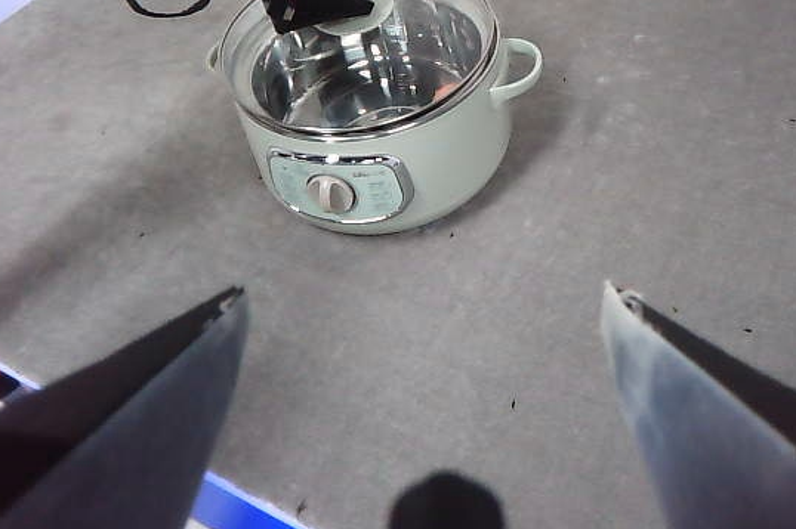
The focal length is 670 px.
Q1. Measured only along the gripper's pointing direction, how far away from the fingertips is the knob seen at column 329, row 191?
A1. 14.7 inches

Q2. How far must the arm move sideways so the gripper is aligned with the knob seen at column 329, row 191?
A2. 3.4 inches to the left

